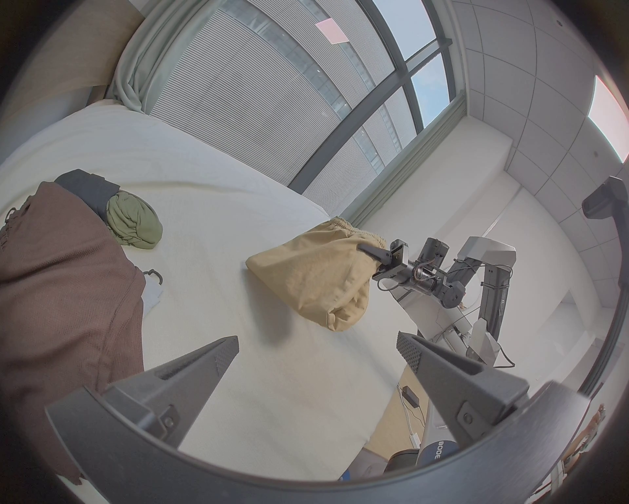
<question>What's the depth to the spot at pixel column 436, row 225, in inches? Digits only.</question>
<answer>69.6</answer>
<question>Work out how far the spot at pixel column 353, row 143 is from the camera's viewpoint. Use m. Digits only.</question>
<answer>1.451</answer>
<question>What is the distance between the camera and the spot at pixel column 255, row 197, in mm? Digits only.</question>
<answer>733</answer>
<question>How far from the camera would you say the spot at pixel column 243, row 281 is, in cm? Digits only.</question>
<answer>35.4</answer>
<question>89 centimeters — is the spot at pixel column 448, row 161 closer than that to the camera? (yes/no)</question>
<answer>No.</answer>
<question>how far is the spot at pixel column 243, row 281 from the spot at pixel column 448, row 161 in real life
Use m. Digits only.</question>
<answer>2.635</answer>
